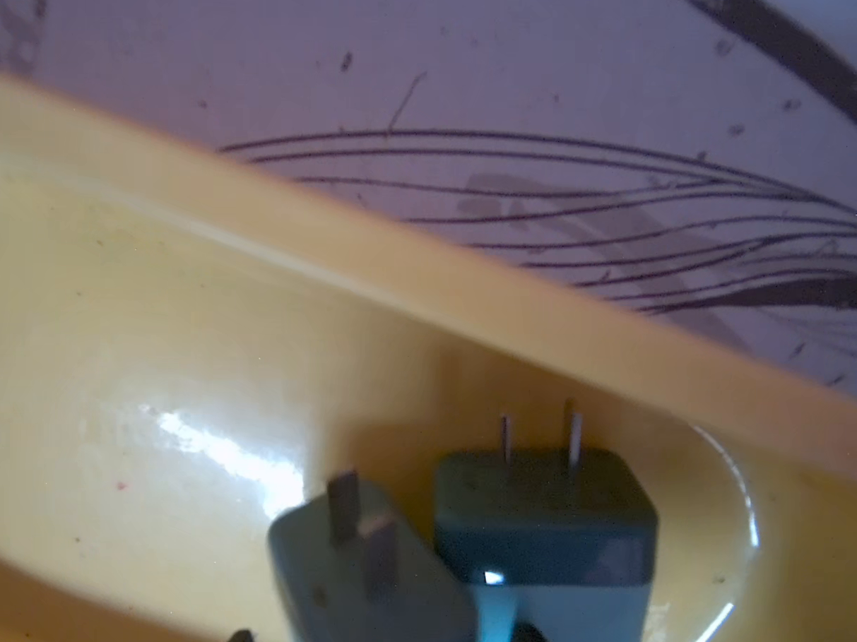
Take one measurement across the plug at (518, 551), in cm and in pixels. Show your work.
Real span ≈ 4.0 cm
Endpoints: (436, 549), (654, 555)
Apparent span = √((654 − 436)² + (555 − 549)²) = 218 px
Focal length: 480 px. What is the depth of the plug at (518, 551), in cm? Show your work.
Depth = focal length × real span ÷ apparent span = 480 × 4.0 ÷ 218 = 8.8 cm
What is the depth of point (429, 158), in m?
0.094
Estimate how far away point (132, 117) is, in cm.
9.6
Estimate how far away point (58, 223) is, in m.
0.103
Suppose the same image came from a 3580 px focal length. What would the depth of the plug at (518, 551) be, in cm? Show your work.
Depth = focal length × real span ÷ apparent span = 3580 × 4.0 ÷ 218 = 65.7 cm
